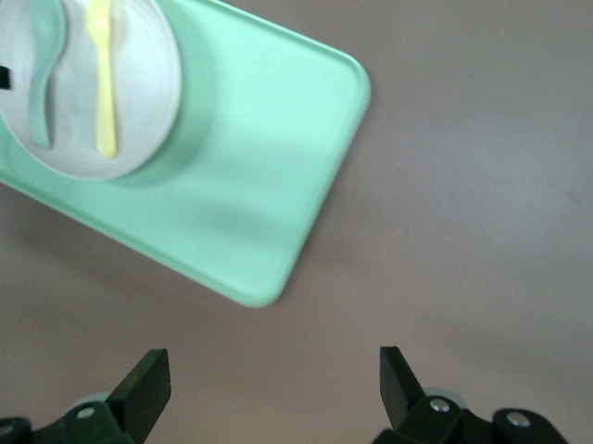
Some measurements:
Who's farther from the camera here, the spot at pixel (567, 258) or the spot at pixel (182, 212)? the spot at pixel (182, 212)
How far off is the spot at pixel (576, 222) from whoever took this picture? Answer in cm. 30.7 cm
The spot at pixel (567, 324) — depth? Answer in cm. 32.0 cm
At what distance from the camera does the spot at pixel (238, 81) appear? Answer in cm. 34.9 cm
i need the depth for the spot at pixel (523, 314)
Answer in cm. 32.6 cm
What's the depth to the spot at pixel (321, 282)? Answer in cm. 35.8 cm
